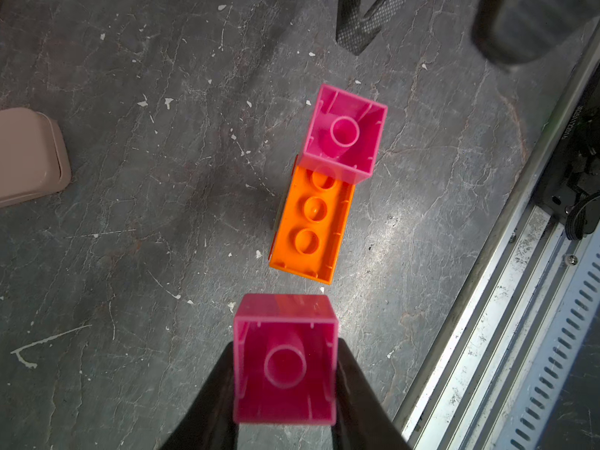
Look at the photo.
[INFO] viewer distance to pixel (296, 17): 26cm
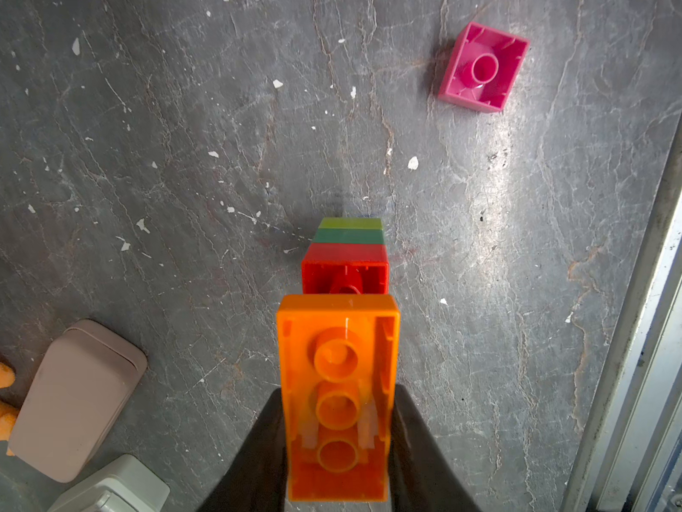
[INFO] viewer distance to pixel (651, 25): 15cm
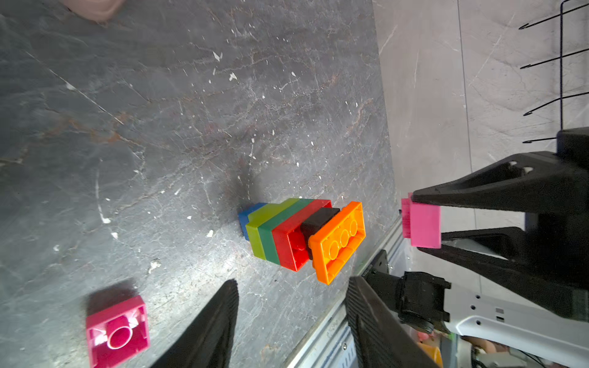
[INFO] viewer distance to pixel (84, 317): 15cm
